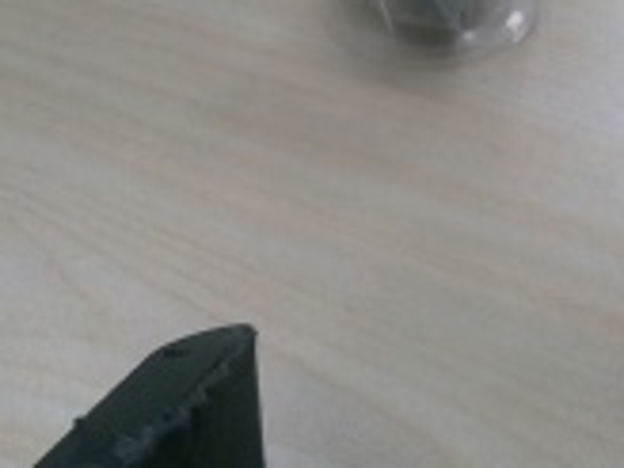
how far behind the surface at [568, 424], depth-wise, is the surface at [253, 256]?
by 1.2 inches

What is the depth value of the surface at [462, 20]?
That's 6.4 inches.

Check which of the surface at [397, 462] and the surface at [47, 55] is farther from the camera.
I'd go with the surface at [47, 55].

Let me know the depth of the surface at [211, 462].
The surface at [211, 462] sits about 3.1 inches away.

